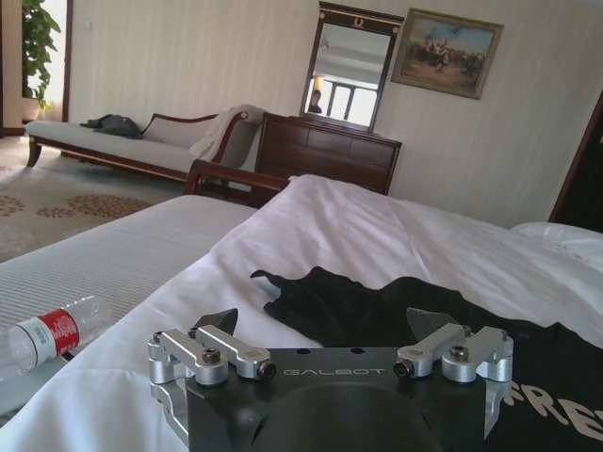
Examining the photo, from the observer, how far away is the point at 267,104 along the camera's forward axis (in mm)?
3539

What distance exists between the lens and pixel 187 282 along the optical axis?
46.5 centimetres

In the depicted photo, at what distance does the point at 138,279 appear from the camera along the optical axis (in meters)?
0.812

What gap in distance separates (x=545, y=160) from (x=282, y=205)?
3.267 metres

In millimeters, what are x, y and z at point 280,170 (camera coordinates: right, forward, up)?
(-200, 3190, 516)

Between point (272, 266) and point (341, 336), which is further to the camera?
point (272, 266)

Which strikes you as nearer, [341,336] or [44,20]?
[341,336]

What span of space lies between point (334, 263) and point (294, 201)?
1.579 feet

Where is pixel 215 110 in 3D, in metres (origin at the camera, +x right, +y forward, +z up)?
(-0.861, 3.610, 1.175)

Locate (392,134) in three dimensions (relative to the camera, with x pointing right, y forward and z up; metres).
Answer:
(0.832, 3.474, 0.908)

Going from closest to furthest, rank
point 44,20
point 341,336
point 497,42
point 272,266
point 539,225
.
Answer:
point 341,336
point 272,266
point 539,225
point 497,42
point 44,20

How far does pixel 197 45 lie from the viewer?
3479 millimetres

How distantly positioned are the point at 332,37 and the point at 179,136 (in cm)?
168.9

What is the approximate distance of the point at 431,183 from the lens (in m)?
3.538

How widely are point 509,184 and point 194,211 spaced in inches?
122.81

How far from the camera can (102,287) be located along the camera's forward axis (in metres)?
0.746

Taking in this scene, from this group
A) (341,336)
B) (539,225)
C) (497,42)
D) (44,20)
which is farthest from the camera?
(44,20)

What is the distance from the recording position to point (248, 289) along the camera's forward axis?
0.486 m

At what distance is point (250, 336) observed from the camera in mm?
381

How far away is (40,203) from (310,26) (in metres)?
2.608

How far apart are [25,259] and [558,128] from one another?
3.919 meters

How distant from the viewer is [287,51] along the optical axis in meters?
3.400

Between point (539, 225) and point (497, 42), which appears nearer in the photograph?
point (539, 225)
